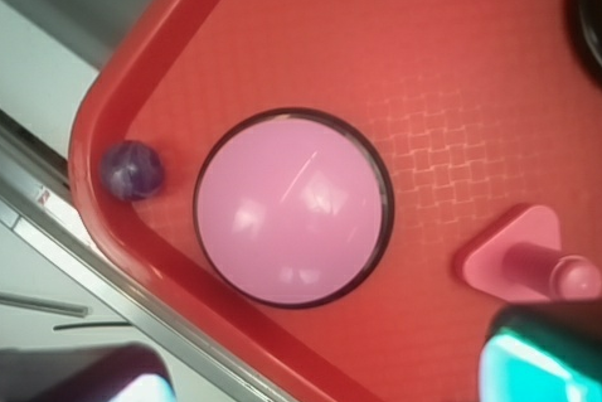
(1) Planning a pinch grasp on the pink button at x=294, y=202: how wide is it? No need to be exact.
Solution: 3 inches
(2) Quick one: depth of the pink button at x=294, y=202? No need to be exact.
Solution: 6 inches
